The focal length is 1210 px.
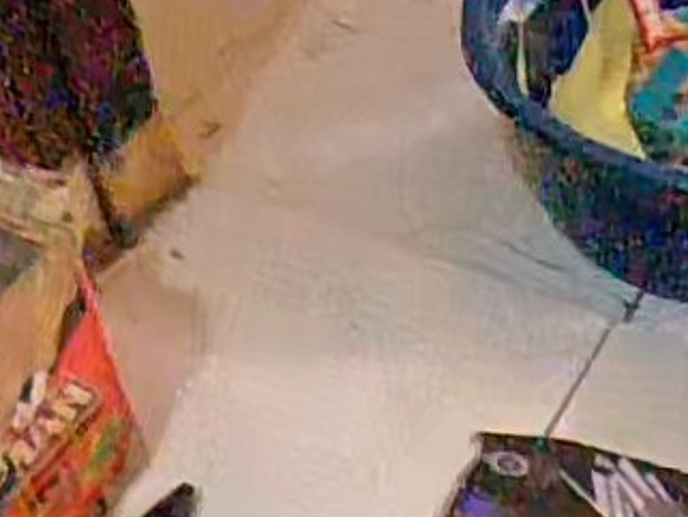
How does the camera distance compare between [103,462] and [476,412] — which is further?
[476,412]

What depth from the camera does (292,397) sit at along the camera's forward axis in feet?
2.301

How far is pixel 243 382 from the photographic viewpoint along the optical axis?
69.9cm

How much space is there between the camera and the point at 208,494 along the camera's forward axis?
0.649 m

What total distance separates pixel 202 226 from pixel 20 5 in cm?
18.5

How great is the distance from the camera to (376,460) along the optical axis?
687 mm

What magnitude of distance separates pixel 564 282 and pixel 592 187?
90 mm

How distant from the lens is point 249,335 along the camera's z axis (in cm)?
71.9

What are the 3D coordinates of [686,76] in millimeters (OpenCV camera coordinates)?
(234, -124, 820)

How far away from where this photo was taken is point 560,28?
805mm

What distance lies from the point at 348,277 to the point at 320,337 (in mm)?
46

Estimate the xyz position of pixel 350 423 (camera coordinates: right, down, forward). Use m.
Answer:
(0.004, 0.095, 0.698)

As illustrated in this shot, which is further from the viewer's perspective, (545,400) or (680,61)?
(680,61)

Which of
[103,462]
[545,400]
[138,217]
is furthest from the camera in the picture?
[138,217]

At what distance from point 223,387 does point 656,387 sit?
0.803 feet

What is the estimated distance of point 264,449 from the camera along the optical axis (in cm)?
66.9

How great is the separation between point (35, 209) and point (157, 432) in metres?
0.161

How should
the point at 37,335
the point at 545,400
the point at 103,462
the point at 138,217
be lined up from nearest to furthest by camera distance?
the point at 37,335, the point at 103,462, the point at 545,400, the point at 138,217

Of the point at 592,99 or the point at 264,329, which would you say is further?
the point at 592,99

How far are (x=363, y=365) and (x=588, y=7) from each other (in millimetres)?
292

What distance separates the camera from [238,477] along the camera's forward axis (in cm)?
65.3

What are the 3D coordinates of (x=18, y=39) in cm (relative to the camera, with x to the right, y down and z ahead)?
(-18.6, -12.5, 69.4)

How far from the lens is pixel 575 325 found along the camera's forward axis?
0.725 m
